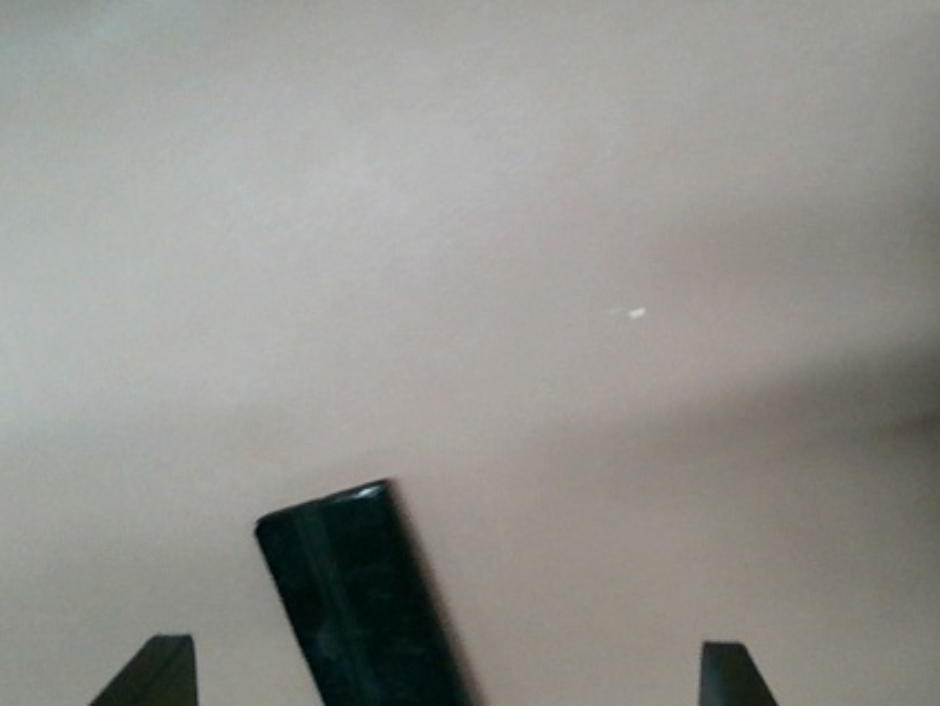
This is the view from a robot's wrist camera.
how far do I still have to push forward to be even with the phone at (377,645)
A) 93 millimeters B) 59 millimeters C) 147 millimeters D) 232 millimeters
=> D)
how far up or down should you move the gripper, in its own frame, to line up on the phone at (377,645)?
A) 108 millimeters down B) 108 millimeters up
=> A)
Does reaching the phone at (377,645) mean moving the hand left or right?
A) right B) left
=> B)
